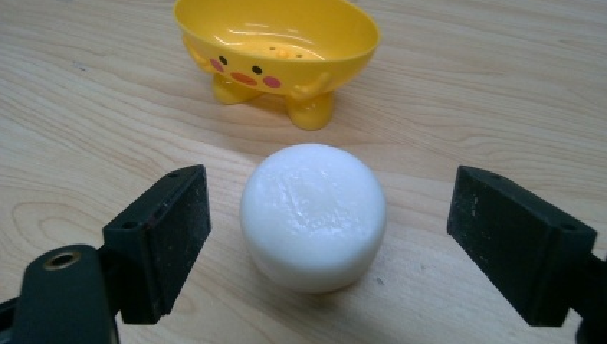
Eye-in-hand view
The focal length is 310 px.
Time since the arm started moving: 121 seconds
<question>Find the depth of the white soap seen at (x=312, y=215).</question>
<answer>Roughly 5.0 inches.</answer>
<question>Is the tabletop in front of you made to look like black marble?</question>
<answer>No, it's light wood grain.</answer>
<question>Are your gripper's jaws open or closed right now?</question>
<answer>My gripper's jaws are open.</answer>
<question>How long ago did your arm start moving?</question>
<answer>My arm started moving 121 seconds ago.</answer>
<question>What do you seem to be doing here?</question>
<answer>Reaching to grasp the round white object.</answer>
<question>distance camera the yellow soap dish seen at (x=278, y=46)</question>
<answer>Estimated at 8.4 inches.</answer>
